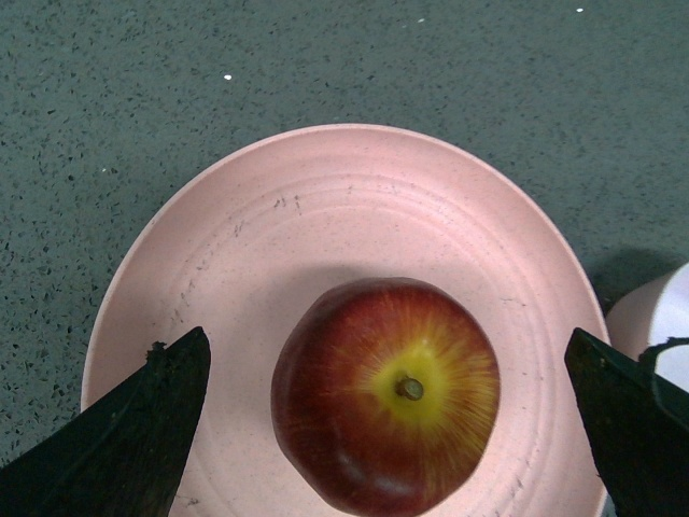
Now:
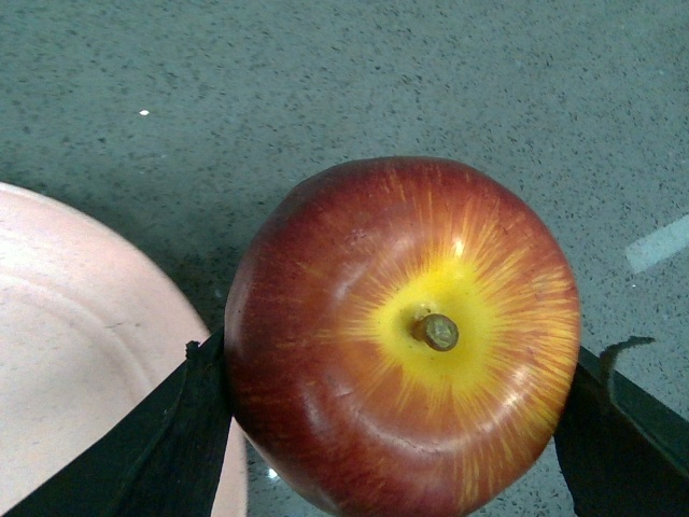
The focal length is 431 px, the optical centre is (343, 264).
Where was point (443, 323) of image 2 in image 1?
moved
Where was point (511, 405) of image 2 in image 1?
moved
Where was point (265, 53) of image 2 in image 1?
[625, 140]
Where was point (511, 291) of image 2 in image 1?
moved
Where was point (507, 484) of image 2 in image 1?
on the gripper
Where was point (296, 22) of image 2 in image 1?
[649, 125]
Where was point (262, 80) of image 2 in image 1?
[621, 159]
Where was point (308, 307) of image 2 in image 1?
moved
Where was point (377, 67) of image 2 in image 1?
out of view
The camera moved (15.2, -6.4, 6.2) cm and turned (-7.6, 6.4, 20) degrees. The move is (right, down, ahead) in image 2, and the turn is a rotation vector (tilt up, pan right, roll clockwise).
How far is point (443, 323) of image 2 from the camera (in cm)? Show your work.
In image 1: it moved, so can't triangulate
Depth ~ 7.5 cm
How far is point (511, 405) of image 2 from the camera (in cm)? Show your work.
In image 1: it moved, so can't triangulate
Depth ~ 7.5 cm
